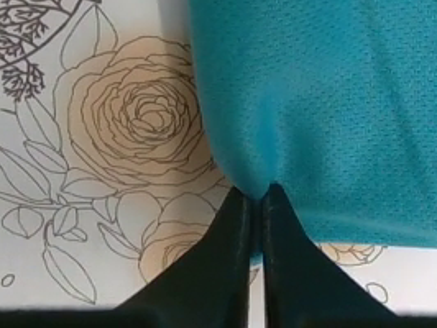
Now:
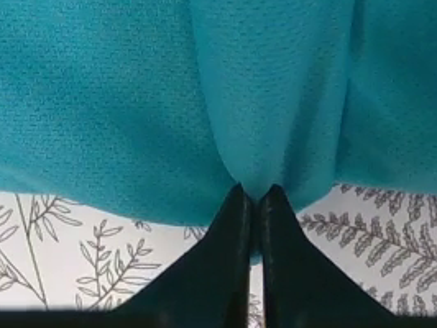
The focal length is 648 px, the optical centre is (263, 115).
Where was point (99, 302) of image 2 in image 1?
out of view
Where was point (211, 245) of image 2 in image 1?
on the gripper
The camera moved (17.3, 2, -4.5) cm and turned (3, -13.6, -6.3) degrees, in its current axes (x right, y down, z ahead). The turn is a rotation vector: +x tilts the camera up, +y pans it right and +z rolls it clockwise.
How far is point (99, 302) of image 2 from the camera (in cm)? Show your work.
In image 1: out of view, so can't triangulate
Depth ≈ 19.3 cm
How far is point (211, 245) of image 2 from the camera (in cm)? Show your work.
In image 1: it moves with the camera, so can't triangulate
Depth ≈ 10.5 cm
